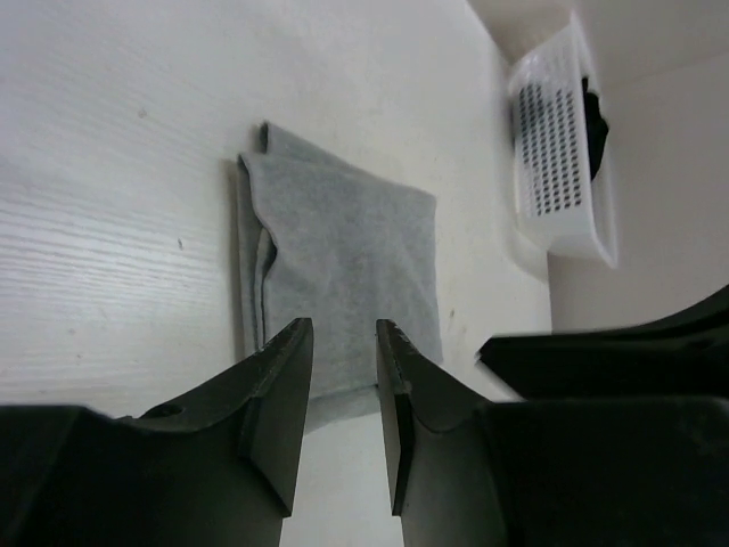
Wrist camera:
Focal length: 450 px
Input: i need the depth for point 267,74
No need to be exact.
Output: approx. 281 millimetres
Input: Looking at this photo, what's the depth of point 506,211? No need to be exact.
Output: approx. 617 millimetres
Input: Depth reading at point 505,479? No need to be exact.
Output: approx. 31 millimetres
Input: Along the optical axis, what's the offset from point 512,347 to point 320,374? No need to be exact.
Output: approx. 87 millimetres
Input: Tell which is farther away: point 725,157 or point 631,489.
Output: point 725,157
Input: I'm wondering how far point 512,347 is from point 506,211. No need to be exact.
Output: approx. 468 millimetres
